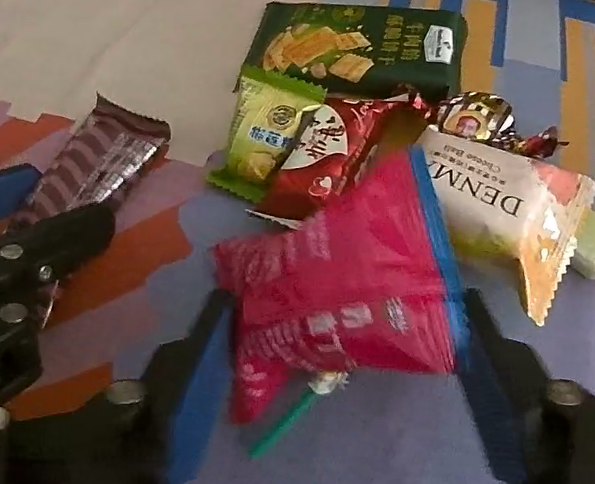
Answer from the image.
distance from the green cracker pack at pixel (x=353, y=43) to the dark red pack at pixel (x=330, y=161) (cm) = 6
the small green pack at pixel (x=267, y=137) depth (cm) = 15
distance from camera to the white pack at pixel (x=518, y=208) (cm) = 12
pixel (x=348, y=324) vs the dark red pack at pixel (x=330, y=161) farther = dark red pack at pixel (x=330, y=161)
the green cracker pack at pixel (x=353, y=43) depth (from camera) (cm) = 17
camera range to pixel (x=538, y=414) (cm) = 7
